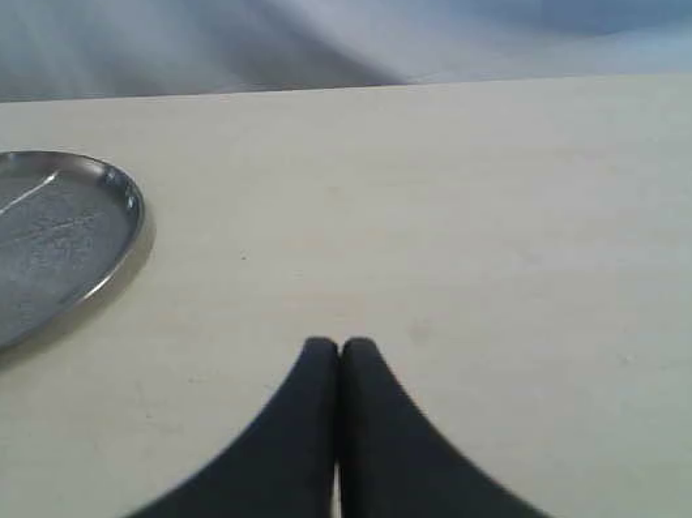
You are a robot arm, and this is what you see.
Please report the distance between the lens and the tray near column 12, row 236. 0.458 m
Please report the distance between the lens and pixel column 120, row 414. 0.334 m
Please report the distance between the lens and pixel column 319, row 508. 0.065 m
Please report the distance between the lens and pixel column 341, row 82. 1.131 m
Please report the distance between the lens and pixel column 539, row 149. 0.544 m
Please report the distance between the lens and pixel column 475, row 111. 0.609 m
